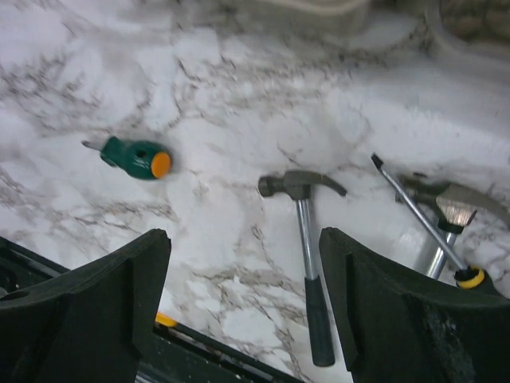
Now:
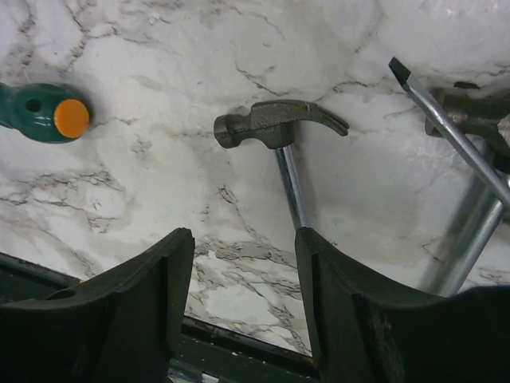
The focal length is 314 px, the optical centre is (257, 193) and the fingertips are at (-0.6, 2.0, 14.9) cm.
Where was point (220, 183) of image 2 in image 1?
[253, 223]
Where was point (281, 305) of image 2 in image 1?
[285, 328]
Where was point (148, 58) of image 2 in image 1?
[220, 134]
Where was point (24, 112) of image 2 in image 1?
[132, 157]
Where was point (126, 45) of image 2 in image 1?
[207, 124]
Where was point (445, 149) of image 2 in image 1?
[408, 214]
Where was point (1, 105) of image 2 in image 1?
[115, 151]
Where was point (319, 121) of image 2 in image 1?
[328, 186]
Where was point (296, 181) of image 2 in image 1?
[308, 226]
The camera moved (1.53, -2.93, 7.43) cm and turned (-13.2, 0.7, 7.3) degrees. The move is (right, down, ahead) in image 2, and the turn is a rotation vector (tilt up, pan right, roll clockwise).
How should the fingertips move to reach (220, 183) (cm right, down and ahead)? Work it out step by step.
In image 1: (253, 223)
Lens distortion: small
Without the rotation = (253, 223) rotated by (13.2, -0.7, -7.3) degrees = (248, 151)
Parallax in y = 151 - 183 = -32 px
Pixels from centre = 151 - 193 = -42 px
Depth = (focal length × move down - pixels from centre × move ahead) / parallax = (314 × (-2.93) - (-42) × 7.43) / (-32) = (-920.02 - (-312.06)) / (-32) = -607.96 / (-32) = 19.0 cm
Right of the camera = (x - centre x) × depth / focal length = (220 - 257) × 19.0 / 314 = -2.2 cm
Down from the camera = (y - centre y) × depth / focal length = (183 - 193) × 19.0 / 314 = -0.6 cm
From the fingertips = (right, down, depth) - fingertips = (-2.2, -0.6, 19.0) - (-0.6, 2.0, 14.9) = (-1.6, -2.6, 4.1) cm
Would the fingertips close on that exact spot? no
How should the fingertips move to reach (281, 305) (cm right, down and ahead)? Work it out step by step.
In image 1: (285, 328)
Lens distortion: small
Without the rotation = (285, 328) rotated by (13.2, -0.7, -7.3) degrees = (291, 245)
Parallax in y = 245 - 305 = -60 px
Pixels from centre = 245 - 193 = 52 px
Depth = (focal length × move down - pixels from centre × move ahead) / parallax = (314 × (-2.93) - 52 × 7.43) / (-60) = (-920.02 - 386.36) / (-60) = -1306.38 / (-60) = 21.8 cm
Right of the camera = (x - centre x) × depth / focal length = (281 - 257) × 21.8 / 314 = 1.7 cm
Down from the camera = (y - centre y) × depth / focal length = (305 - 193) × 21.8 / 314 = 7.8 cm
From the fingertips = (right, down, depth) - fingertips = (1.7, 7.8, 21.8) - (-0.6, 2.0, 14.9) = (2.3, 5.8, 6.9) cm
Would the fingertips close on that exact spot? no
